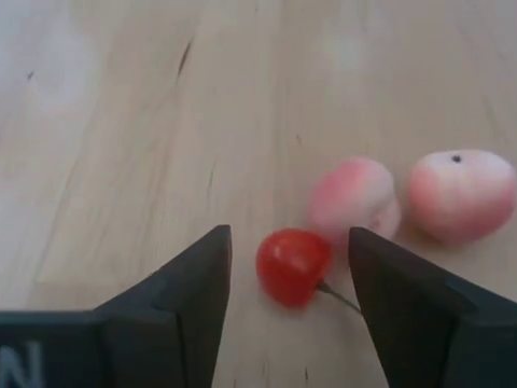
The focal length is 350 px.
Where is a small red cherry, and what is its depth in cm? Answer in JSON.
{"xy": [292, 265], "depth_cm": 11.3}
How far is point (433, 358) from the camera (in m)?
0.067
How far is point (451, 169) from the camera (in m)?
0.115
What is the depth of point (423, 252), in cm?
12.9
